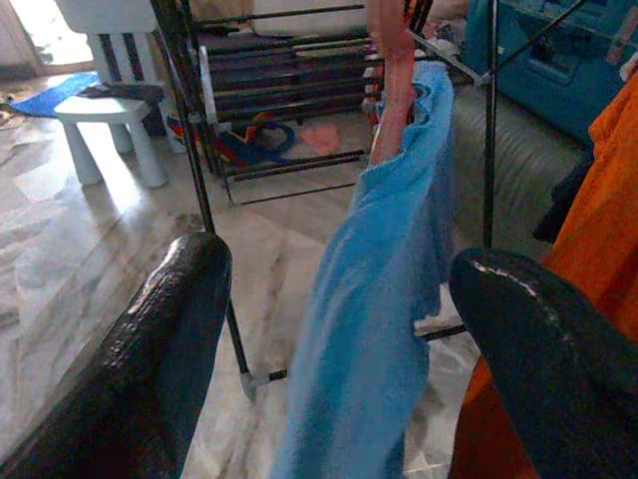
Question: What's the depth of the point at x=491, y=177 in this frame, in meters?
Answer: Roughly 0.810 m.

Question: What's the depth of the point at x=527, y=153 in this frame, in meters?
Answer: Roughly 0.786 m.

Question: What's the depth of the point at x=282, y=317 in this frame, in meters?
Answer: Roughly 0.968 m.

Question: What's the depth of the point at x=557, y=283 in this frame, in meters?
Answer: Roughly 0.074 m.

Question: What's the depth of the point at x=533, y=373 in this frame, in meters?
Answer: Roughly 0.070 m.

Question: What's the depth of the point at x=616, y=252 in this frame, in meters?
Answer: Roughly 0.245 m.

